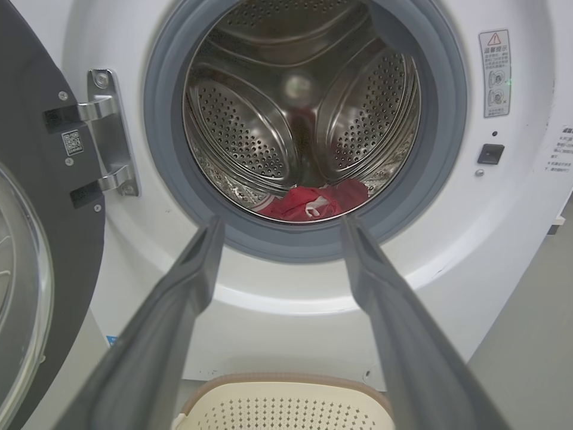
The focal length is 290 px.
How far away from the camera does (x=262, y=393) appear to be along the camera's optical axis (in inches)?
17.80

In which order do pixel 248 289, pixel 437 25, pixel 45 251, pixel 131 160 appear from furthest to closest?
pixel 248 289, pixel 131 160, pixel 437 25, pixel 45 251

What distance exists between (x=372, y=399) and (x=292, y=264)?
225 millimetres

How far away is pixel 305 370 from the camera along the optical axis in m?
0.51

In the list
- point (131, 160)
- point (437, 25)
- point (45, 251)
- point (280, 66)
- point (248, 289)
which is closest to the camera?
point (45, 251)

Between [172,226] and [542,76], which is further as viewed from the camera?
[172,226]

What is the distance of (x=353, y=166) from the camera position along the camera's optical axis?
0.75 m

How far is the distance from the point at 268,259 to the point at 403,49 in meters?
0.30

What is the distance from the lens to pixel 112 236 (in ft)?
1.24

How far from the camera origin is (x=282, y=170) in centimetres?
75.6

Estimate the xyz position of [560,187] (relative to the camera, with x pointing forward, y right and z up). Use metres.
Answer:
(0.313, 0.301, 0.030)

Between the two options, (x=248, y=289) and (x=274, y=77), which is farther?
(x=274, y=77)

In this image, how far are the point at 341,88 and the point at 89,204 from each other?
0.55 metres

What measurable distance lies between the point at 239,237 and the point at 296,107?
1.308 feet

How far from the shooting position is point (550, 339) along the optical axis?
675 mm

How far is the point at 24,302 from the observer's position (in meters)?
0.22

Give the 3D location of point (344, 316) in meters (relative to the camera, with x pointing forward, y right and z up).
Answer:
(0.436, 0.083, -0.150)

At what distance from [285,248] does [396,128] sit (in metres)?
0.45

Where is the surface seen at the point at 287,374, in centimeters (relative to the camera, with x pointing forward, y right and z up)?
(45.0, 0.0, -24.2)

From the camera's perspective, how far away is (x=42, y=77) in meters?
0.23

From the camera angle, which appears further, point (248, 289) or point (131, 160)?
point (248, 289)

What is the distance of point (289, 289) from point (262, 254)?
7.4 cm

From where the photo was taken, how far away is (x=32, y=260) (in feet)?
0.64
